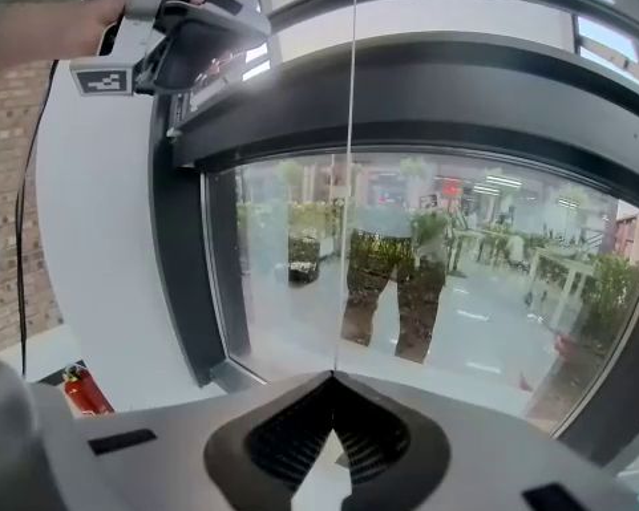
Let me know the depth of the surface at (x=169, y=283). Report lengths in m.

Around 0.437 metres

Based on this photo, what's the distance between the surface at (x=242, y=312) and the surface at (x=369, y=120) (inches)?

Around 22.0 inches

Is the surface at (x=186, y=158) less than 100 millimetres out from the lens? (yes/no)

No

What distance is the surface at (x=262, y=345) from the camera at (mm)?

Around 554 millimetres

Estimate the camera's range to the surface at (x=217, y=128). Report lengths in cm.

Around 29.3 centimetres

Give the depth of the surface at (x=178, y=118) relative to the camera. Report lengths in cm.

Around 33.7 centimetres

